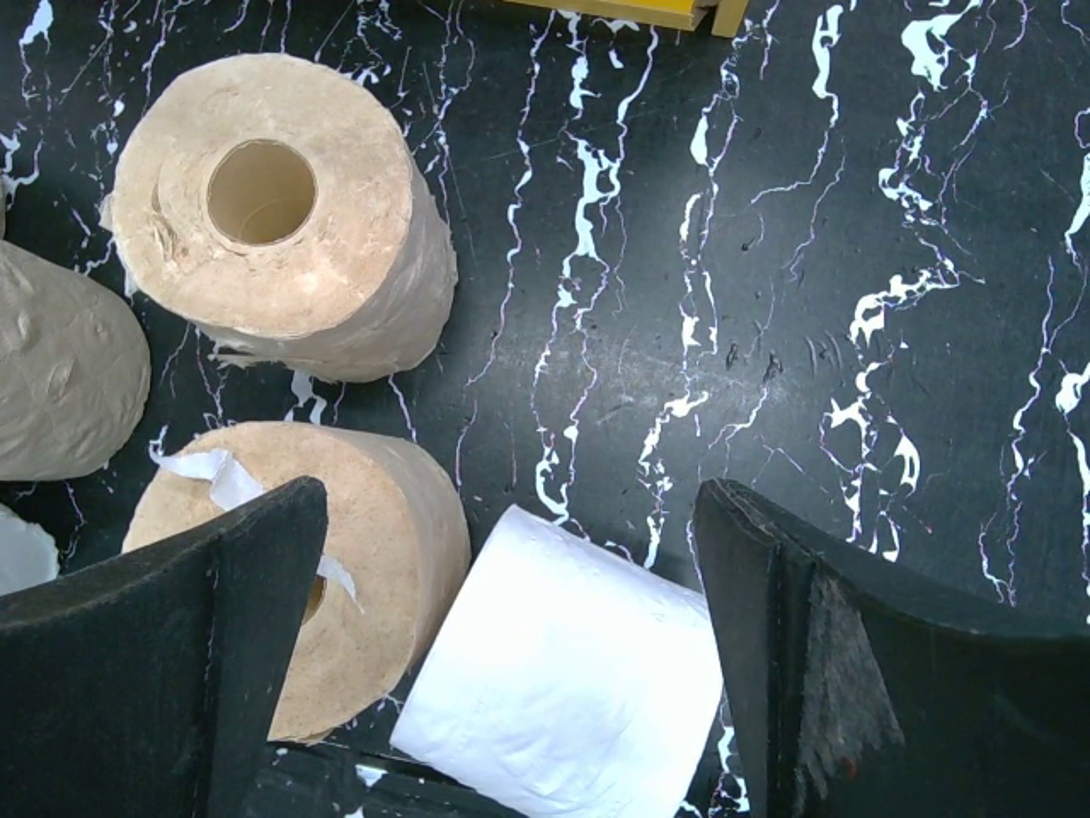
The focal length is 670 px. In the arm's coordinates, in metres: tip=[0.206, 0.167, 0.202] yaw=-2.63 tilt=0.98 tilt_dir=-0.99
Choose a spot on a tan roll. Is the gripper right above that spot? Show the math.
Tan roll: pixel (74, 348)
Going straight down, the gripper lands at: (554, 485)
Error right in the image ~ -0.208 m
Error up in the image ~ 0.059 m
Image right, in the arm's axes = (cos(yaw), sin(yaw)) = (cos(-2.63), sin(-2.63)) = (-0.872, -0.490)
Image up, in the arm's axes = (-sin(yaw), cos(yaw)) = (0.490, -0.872)
Move = error right * image right + error up * image up = -0.208 * (-0.872, -0.490) + 0.059 * (0.490, -0.872) = (0.210, 0.050) m
Goal = tip + move = (0.206, 0.167) + (0.210, 0.050) = (0.416, 0.217) m
Length of the move = sqrt(0.210**2 + 0.050**2) = 0.216 m
Lined up (within 0.02 m)? 0.216 >= 0.02, so no
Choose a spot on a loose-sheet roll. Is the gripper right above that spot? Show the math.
Loose-sheet roll: pixel (569, 685)
Going straight down, the gripper lands at: (554, 485)
Error right in the image ~ 0.011 m
Error up in the image ~ -0.069 m
Image right, in the arm's axes = (cos(yaw), sin(yaw)) = (cos(-2.63), sin(-2.63)) = (-0.872, -0.490)
Image up, in the arm's axes = (-sin(yaw), cos(yaw)) = (0.490, -0.872)
Move = error right * image right + error up * image up = 0.011 * (-0.872, -0.490) + (-0.069) * (0.490, -0.872) = (-0.043, 0.055) m
Goal = tip + move = (0.206, 0.167) + (-0.043, 0.055) = (0.163, 0.222) m
Length of the move = sqrt((-0.043)**2 + 0.055**2) = 0.070 m
Lined up (within 0.02 m)? 0.070 >= 0.02, so no
